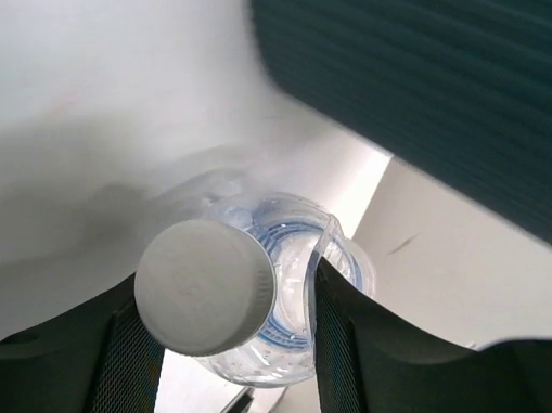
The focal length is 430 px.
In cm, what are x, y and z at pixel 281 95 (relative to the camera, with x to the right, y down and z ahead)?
(0.2, -4.5, 17.3)

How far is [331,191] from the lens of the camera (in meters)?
0.32

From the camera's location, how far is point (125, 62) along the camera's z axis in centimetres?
9.8

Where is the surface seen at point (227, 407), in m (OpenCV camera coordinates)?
(-0.048, 0.196, 0.408)

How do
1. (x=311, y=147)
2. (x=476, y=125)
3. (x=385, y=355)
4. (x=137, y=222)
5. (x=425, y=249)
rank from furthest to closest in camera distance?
(x=425, y=249), (x=311, y=147), (x=137, y=222), (x=476, y=125), (x=385, y=355)

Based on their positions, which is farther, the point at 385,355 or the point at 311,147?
the point at 311,147

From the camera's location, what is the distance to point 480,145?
11.2 cm

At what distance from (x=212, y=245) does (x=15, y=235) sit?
4.6 centimetres

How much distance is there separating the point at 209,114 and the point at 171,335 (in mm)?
75

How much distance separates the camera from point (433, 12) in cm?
9.7

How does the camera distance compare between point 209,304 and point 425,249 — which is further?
point 425,249

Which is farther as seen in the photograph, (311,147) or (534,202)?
(311,147)

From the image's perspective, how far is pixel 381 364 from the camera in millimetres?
63

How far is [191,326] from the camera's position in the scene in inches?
3.50

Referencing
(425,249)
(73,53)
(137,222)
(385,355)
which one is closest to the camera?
(385,355)

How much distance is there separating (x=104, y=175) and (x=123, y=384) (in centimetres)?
5.2

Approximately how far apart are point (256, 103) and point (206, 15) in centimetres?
4.8

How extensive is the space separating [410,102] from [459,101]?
1.4 cm

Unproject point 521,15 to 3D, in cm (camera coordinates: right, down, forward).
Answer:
(4.9, -3.8, 8.7)

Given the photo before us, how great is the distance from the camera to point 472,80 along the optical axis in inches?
3.95

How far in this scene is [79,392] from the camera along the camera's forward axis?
0.237 ft

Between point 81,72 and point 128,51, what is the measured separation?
1.3 centimetres

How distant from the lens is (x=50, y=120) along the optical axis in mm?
88
